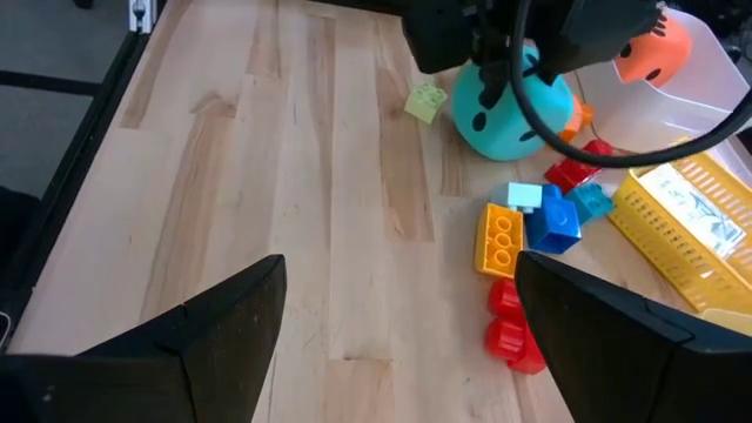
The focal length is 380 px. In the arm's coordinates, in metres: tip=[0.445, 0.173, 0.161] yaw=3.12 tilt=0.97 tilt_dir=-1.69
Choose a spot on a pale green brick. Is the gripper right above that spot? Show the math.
Pale green brick: pixel (425, 102)
Where the gripper would land: (355, 387)
Gap right in the image ≈ 0.062 m
Gap up in the image ≈ 0.266 m
Image right, in the arm's axes = (cos(yaw), sin(yaw)) = (cos(3.12), sin(3.12)) = (-1.000, 0.022)
Image up, in the arm's axes = (-sin(yaw), cos(yaw)) = (-0.022, -1.000)
Move = gap right · image right + gap up · image up = 0.062 · (-1.000, 0.022) + 0.266 · (-0.022, -1.000) = (-0.068, -0.265) m
New position = tip + move = (0.445, 0.173) + (-0.068, -0.265) = (0.377, -0.092) m
Length of the move = √((-0.068)² + (-0.265)²) = 0.274 m
Lined up (within 0.02 m)? 0.274 ≥ 0.02, so no
